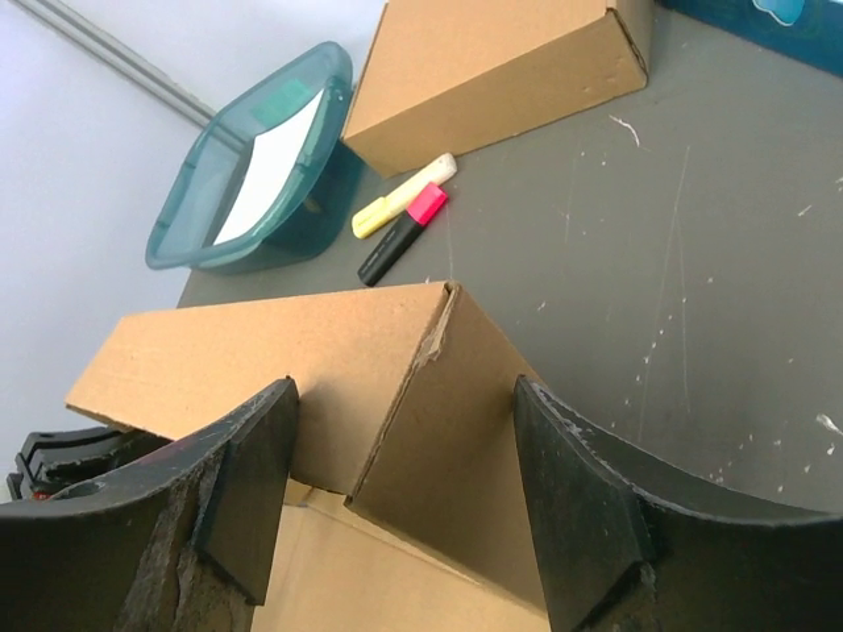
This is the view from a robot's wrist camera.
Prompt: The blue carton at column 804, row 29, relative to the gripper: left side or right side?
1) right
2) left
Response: 1) right

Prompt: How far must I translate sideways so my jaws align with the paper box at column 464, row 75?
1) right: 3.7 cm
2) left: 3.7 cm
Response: 1) right: 3.7 cm

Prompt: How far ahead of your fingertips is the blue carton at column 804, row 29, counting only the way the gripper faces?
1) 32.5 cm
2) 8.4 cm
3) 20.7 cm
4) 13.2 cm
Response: 3) 20.7 cm

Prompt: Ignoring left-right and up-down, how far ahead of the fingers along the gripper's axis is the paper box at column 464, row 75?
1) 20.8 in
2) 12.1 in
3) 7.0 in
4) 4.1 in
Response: 2) 12.1 in

